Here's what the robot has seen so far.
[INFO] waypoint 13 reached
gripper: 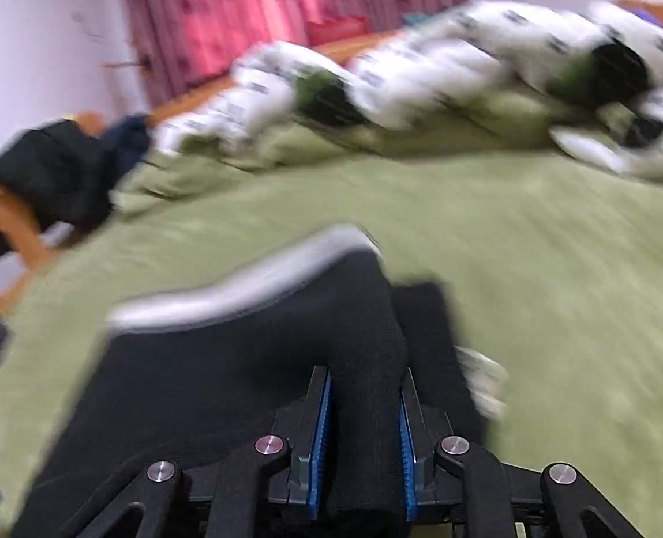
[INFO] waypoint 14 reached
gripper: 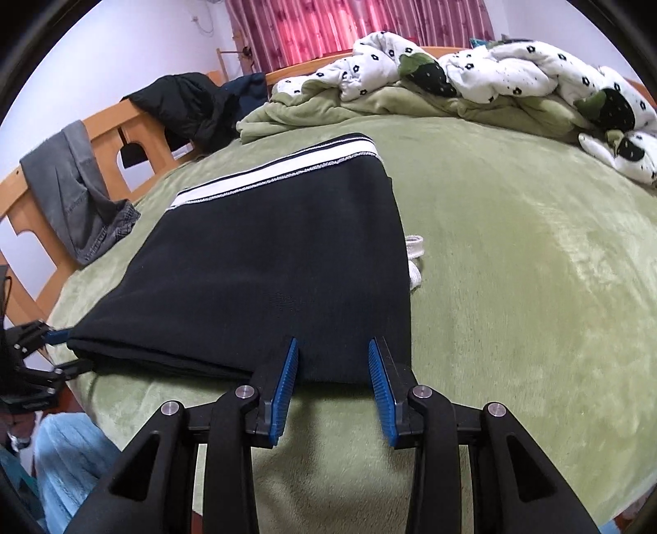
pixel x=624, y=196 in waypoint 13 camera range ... 36 centimetres
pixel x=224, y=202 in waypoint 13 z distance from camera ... 74 centimetres
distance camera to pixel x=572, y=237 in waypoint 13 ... 33 centimetres
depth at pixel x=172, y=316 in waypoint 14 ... 15 centimetres
